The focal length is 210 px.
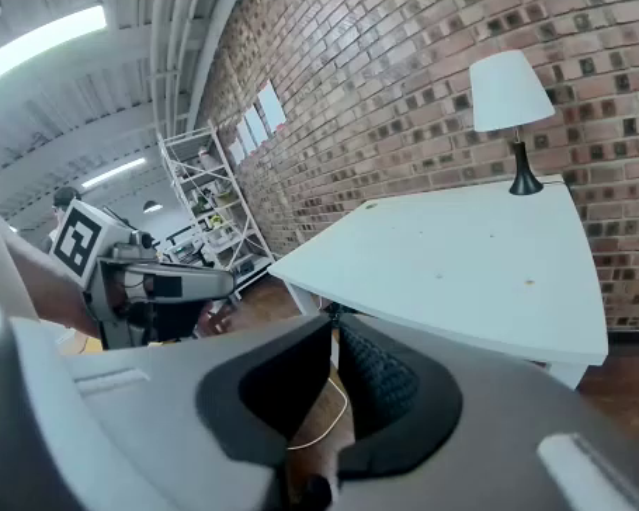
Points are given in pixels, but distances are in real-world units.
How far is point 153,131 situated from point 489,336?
483.1cm

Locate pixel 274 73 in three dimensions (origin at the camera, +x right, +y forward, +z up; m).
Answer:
(-0.298, 0.979, 1.077)

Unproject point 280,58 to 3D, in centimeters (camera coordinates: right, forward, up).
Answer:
(-25.1, 87.6, 109.8)

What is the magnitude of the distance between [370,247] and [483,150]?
507mm

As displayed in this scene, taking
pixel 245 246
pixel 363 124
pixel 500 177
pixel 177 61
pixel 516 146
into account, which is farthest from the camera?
pixel 245 246

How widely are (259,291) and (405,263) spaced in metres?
2.263

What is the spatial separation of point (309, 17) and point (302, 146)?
71.3 cm

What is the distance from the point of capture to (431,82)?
499mm

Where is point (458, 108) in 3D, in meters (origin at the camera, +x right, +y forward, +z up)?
(0.454, 0.497, 0.461)

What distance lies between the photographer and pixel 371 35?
1.691 ft

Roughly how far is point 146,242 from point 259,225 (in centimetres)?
238.9

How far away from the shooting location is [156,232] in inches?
152.61

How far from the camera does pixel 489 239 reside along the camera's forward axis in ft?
1.177

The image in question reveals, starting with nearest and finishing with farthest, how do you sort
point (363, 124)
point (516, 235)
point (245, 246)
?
1. point (516, 235)
2. point (363, 124)
3. point (245, 246)

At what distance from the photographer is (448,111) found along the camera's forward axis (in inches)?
20.71

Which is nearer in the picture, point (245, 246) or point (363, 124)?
point (363, 124)

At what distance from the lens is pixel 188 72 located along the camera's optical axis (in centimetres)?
196.3

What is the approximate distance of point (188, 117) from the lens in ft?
8.898

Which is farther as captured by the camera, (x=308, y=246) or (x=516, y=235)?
(x=308, y=246)

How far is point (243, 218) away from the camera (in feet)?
8.840

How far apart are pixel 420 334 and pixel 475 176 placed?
0.774 metres

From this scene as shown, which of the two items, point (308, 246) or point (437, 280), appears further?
point (308, 246)

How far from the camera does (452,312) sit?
10.90 inches
